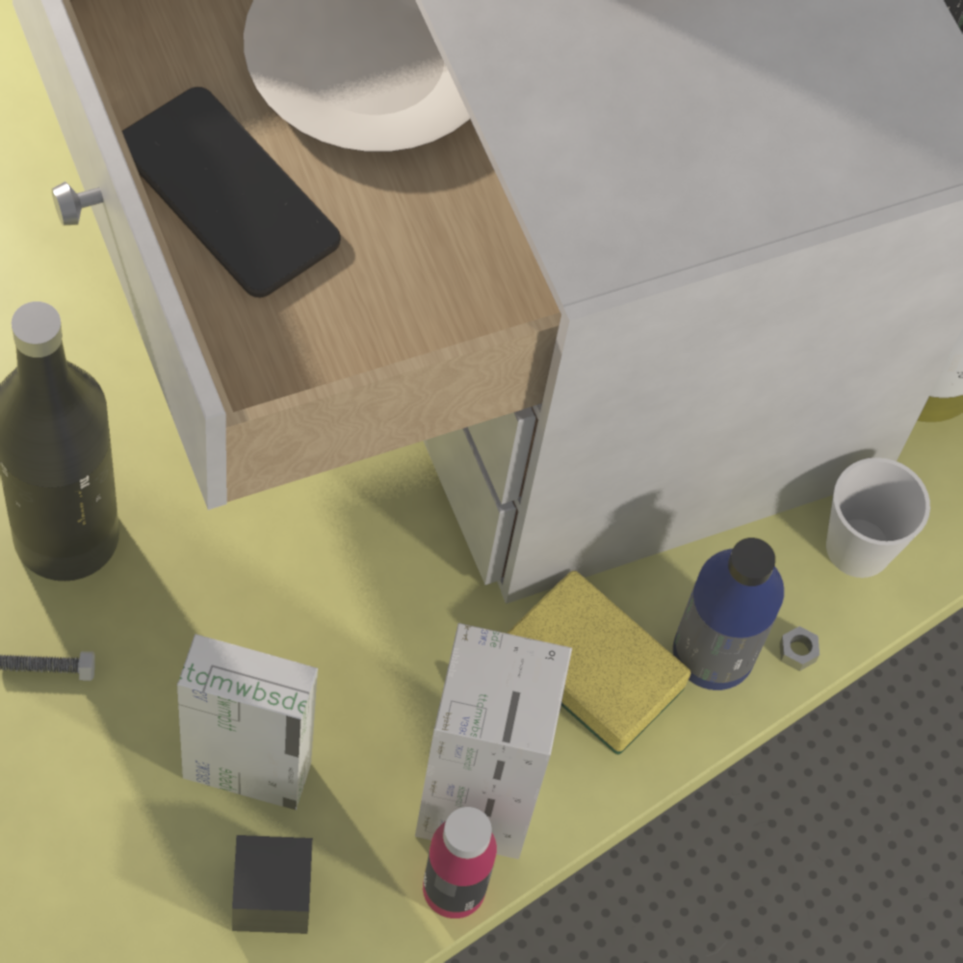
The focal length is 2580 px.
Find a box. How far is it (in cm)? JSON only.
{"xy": [247, 721], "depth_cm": 164.6}
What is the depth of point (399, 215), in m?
1.67
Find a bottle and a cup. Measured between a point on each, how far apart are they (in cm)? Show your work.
Bottle: at (729, 614), depth ≈ 173.2 cm
Cup: at (874, 515), depth ≈ 189.4 cm
Offset across the image ≈ 13.8 cm
Depth offset = 189.4 - 173.2 = 16.2 cm
Straight-line distance = √(offset across the image² + depth offset²) = √(13.8² + 16.2²) = 21.3 cm
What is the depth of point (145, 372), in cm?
191.3
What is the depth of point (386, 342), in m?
1.62
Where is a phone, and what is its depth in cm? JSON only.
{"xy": [229, 192], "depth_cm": 165.4}
